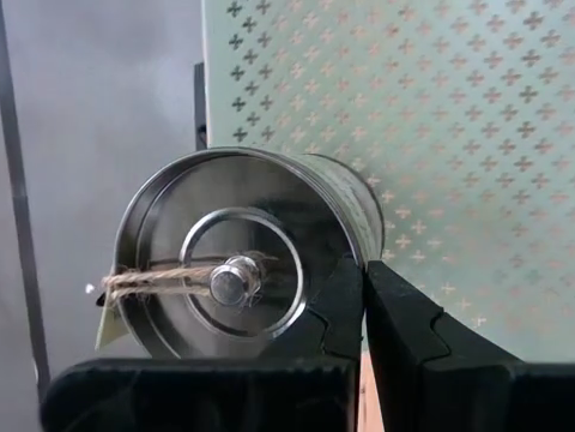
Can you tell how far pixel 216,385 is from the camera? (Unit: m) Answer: The camera is 0.035 m from pixel 216,385.
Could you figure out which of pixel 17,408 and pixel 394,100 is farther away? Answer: Farther: pixel 17,408
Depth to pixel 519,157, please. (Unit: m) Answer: Approximately 0.173 m.
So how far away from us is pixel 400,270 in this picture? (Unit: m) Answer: Around 0.199 m.
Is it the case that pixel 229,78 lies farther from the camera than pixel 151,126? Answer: No.
